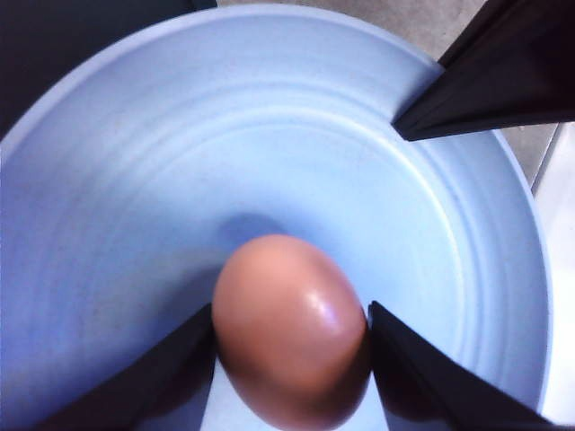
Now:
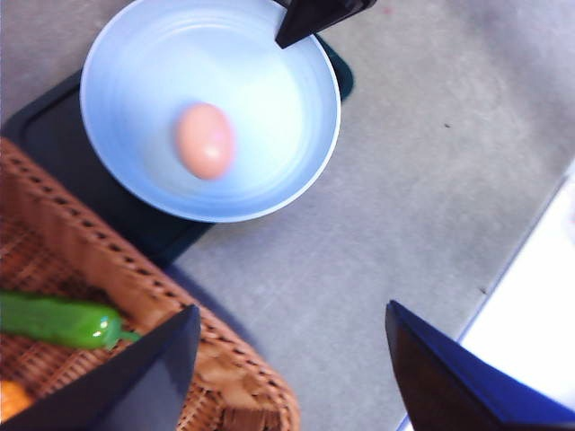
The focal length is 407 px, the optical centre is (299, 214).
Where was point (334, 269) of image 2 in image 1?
hidden
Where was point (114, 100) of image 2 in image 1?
out of view
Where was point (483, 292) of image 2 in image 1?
hidden
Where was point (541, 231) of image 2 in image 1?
[542, 195]
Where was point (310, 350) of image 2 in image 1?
out of view
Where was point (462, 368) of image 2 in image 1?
on the gripper
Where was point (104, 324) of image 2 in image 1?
out of view
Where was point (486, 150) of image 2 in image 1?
hidden
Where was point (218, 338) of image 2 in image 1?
out of view
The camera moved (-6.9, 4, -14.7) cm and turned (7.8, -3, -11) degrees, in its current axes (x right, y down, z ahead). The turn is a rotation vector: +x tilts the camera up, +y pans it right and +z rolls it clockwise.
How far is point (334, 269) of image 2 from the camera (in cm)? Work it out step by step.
In image 1: hidden, so can't triangulate
Estimated depth ~ 35.2 cm
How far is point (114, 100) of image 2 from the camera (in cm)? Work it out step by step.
In image 1: out of view, so can't triangulate
Estimated depth ~ 33.0 cm
